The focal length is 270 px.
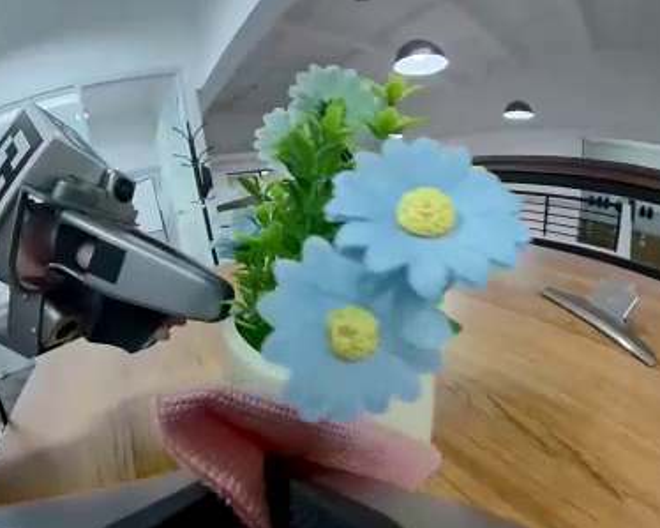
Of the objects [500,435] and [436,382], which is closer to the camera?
[500,435]

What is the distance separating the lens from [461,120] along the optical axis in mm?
5130

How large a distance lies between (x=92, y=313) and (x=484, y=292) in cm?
43.5

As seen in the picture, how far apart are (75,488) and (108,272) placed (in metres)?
0.15

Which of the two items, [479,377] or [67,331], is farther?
[479,377]

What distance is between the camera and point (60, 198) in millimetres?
103

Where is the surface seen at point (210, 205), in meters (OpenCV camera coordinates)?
(-1.058, -0.572, 2.324)

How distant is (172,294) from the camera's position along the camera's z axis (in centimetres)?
11.6

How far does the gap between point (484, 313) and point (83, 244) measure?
0.37 m

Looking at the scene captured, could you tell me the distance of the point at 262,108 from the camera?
484.4 cm

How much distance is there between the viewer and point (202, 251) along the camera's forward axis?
109.64 inches

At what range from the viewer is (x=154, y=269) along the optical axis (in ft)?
0.37

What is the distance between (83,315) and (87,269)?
0.06 meters

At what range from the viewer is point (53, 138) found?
0.09 meters

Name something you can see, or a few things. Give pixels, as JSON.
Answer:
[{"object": "pot", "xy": [424, 408]}, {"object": "pink cloth", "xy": [279, 438]}]

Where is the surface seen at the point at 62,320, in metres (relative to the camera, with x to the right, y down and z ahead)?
(-0.163, 0.026, 0.111)

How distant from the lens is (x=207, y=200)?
2277mm

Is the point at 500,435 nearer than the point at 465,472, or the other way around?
the point at 465,472
